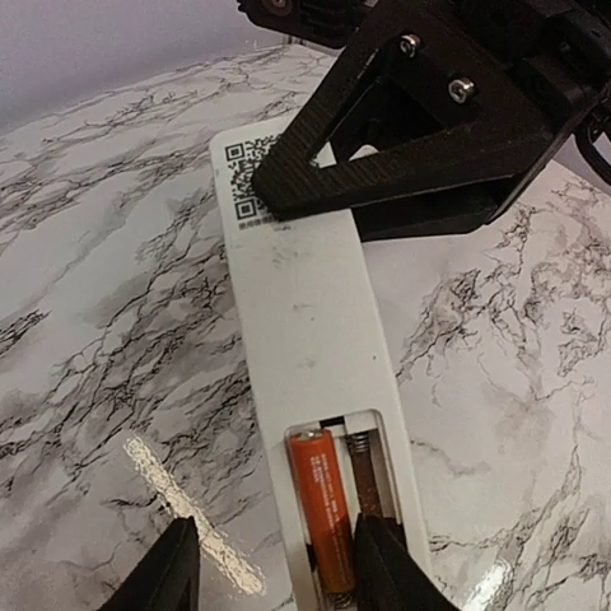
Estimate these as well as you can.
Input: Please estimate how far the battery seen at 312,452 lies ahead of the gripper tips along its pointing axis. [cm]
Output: 1.0 centimetres.
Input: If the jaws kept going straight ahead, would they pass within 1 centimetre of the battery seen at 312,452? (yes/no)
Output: No.
